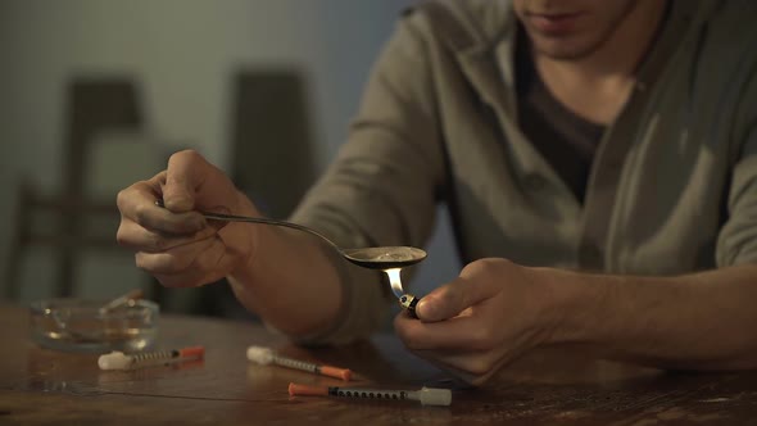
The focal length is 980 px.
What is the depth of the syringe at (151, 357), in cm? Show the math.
Endpoints: (97, 362), (203, 355)
True size ≈ 12.2 cm
Size in pixels = √((203 - 97)² + (362 - 355)²) = 106 px
Distance = focal length × true size / size in pixels = 980 × 12.2 / 106 = 112.8 cm
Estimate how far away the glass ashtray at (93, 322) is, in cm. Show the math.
Endpoints: (30, 325), (157, 327)
True size ≈ 15.7 cm
Size in pixels = √((157 - 30)² + (327 - 325)²) = 127 px
Distance = focal length × true size / size in pixels = 980 × 15.7 / 127 = 121.1 cm
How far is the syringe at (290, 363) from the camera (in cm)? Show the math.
Endpoints: (246, 352), (352, 374)
True size ≈ 12.5 cm
Size in pixels = √((352 - 246)² + (374 - 352)²) = 108 px
Distance = focal length × true size / size in pixels = 980 × 12.5 / 108 = 113.4 cm
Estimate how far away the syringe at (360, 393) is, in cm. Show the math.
Endpoints: (288, 392), (452, 397)
True size ≈ 16.3 cm
Size in pixels = √((452 - 288)² + (397 - 392)²) = 164 px
Distance = focal length × true size / size in pixels = 980 × 16.3 / 164 = 97.4 cm
